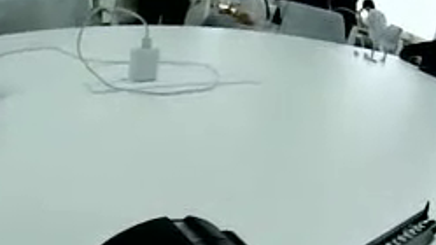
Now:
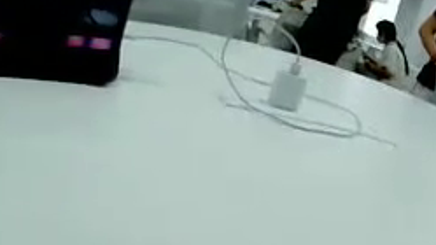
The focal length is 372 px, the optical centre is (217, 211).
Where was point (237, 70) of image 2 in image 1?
[94, 58]
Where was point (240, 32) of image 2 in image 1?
[84, 17]
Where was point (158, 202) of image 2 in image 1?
[66, 193]
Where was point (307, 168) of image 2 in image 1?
[180, 126]
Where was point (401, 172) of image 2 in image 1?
[266, 105]
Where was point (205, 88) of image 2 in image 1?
[70, 82]
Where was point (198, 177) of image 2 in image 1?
[91, 162]
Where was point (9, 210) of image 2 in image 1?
out of view
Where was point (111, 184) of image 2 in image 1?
[22, 191]
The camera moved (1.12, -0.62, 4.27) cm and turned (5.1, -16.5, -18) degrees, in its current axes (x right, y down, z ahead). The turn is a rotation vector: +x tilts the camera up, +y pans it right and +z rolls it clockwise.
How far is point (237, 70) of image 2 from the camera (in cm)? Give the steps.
In image 1: (94, 58)
Lens distortion: too large to triangulate
Estimated depth ≈ 67.2 cm
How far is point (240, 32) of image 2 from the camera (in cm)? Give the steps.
In image 1: (84, 17)
Lens distortion: too large to triangulate
Estimated depth ≈ 115.7 cm
